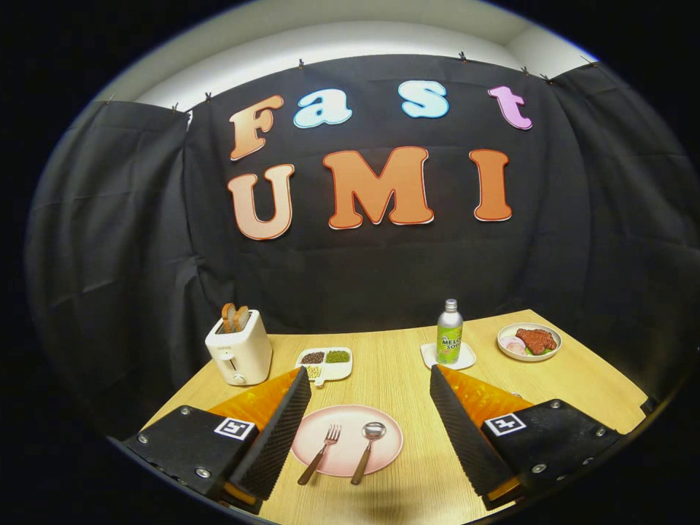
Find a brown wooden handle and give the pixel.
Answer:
(366,454)

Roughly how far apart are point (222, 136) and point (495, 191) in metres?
1.158

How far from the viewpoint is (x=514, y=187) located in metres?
0.704

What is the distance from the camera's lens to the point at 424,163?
74.1 centimetres

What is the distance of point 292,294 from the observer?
906mm

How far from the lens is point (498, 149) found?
682mm

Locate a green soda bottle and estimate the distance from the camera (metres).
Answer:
(449, 333), 0.487 metres

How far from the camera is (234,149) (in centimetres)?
81.7

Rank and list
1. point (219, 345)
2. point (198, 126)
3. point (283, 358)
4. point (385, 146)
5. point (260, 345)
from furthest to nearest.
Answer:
1. point (198, 126)
2. point (385, 146)
3. point (283, 358)
4. point (260, 345)
5. point (219, 345)

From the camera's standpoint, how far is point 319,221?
0.831 m

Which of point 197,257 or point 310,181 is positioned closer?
point 310,181

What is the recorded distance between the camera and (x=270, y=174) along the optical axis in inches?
32.04

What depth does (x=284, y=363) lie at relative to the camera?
23.93 inches

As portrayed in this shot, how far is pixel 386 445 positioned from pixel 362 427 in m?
0.066

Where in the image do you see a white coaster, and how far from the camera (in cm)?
[466,361], 50.9 cm

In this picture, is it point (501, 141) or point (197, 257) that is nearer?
point (501, 141)

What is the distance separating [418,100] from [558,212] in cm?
77.0

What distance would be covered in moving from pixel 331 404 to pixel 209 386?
34.2 centimetres

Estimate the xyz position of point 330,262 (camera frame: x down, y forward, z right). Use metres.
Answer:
(-0.002, 0.856, -0.070)

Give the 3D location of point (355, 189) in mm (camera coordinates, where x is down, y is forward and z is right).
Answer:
(-288, 785, 16)

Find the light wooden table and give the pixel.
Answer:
(399, 364)
